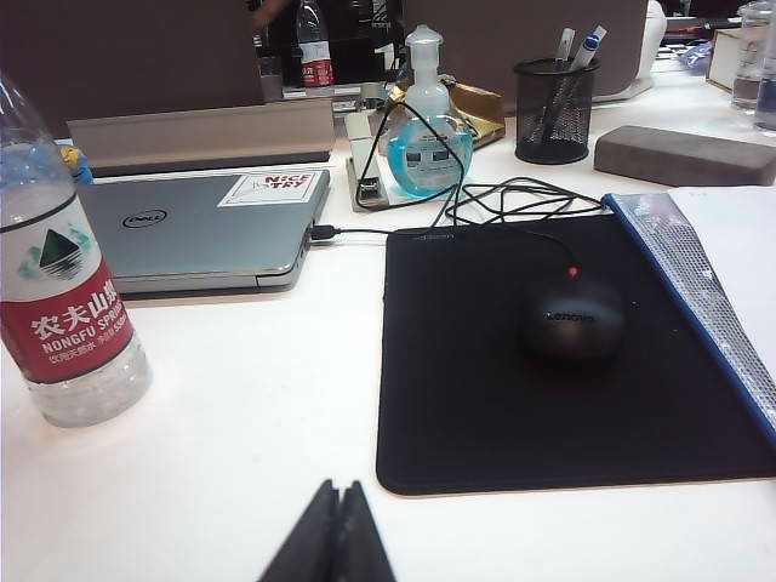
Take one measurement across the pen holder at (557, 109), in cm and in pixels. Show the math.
Real size: about 7.8 cm
Edges: (517, 110), (589, 112)
Apparent size = sqrt((589 - 517)^2 + (112 - 110)^2) = 72 px
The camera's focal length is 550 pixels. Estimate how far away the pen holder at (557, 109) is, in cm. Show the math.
Depth = focal length * real size / apparent size = 550 * 7.8 / 72 = 59.6 cm
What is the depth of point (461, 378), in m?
0.326
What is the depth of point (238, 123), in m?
0.755
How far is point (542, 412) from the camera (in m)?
0.297
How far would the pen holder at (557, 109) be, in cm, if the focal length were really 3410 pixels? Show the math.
Depth = focal length * real size / apparent size = 3410 * 7.8 / 72 = 369.4 cm
